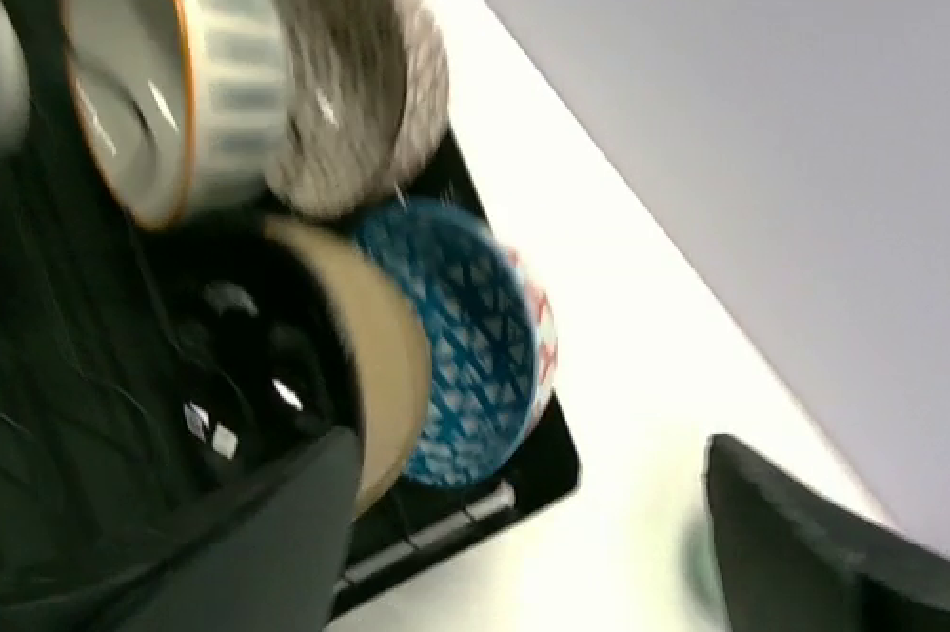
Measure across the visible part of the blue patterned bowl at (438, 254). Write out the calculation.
True size: about 11.5 cm
Edges: (427, 199), (485, 478)
Size in pixels = sqrt((485 - 427)^2 + (478 - 199)^2) = 285 px
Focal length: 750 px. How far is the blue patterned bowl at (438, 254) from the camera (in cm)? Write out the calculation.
Distance = focal length * true size / size in pixels = 750 * 11.5 / 285 = 30.3 cm
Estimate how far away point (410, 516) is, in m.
0.344
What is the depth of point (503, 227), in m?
0.523
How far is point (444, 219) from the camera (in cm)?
29.9
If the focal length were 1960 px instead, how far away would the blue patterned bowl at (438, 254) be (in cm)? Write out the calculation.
Distance = focal length * true size / size in pixels = 1960 * 11.5 / 285 = 79.1 cm
